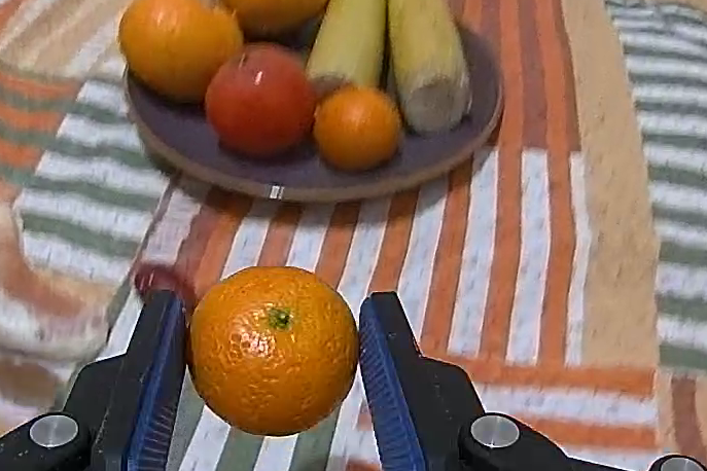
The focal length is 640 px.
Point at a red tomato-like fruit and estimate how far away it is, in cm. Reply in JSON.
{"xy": [259, 101], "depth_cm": 27.0}
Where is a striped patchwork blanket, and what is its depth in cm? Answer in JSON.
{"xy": [654, 267], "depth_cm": 23.6}
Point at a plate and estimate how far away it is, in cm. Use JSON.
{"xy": [179, 133], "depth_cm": 29.9}
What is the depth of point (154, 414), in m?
0.088
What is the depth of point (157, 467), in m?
0.084
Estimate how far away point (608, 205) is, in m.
0.259
